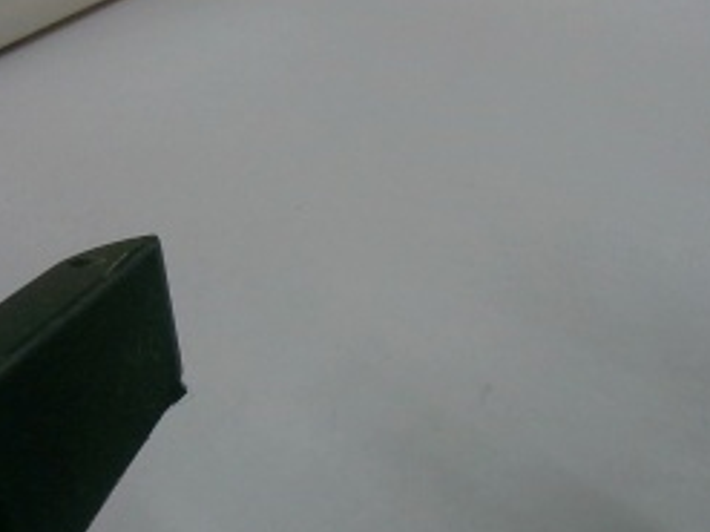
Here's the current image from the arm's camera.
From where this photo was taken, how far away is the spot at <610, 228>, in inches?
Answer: Approx. 7.3 in.
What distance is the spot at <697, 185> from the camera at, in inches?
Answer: Approx. 7.5 in.
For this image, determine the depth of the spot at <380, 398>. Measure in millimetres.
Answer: Approx. 161 mm.
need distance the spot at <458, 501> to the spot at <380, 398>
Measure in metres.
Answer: Approx. 0.035 m.
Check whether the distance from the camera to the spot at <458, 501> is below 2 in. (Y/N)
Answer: N.
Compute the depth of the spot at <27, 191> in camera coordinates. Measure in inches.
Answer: Approx. 10.8 in.
